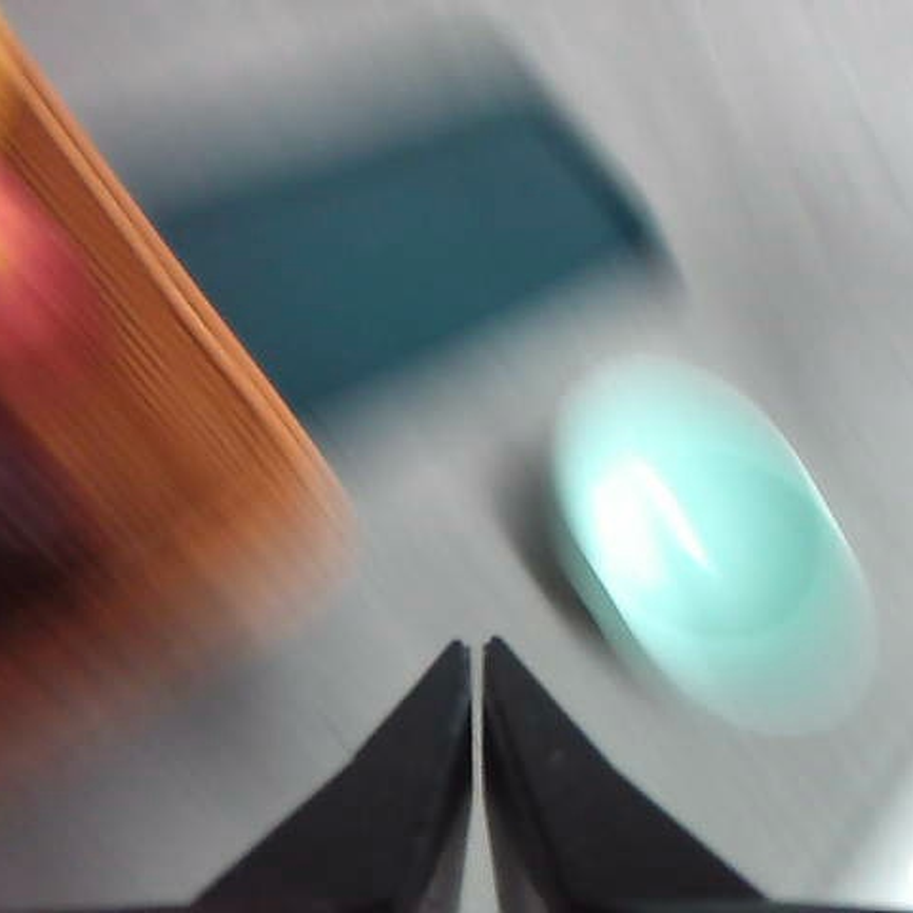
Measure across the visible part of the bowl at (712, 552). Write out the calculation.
Actual span ≈ 20.4 cm
Edge pixels: (593, 379), (818, 729)
Span in the image = √((818 - 593)² + (729 - 379)²) = 416 px
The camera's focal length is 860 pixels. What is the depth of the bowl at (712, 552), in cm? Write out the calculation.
Depth = focal length × actual span / span in the image = 860 × 20.4 / 416 = 42.2 cm
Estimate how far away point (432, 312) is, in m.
0.461
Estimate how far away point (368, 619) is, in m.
0.362
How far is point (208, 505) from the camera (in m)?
0.350
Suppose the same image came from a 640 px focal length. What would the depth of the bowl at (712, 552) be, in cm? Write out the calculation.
Depth = focal length × actual span / span in the image = 640 × 20.4 / 416 = 31.4 cm
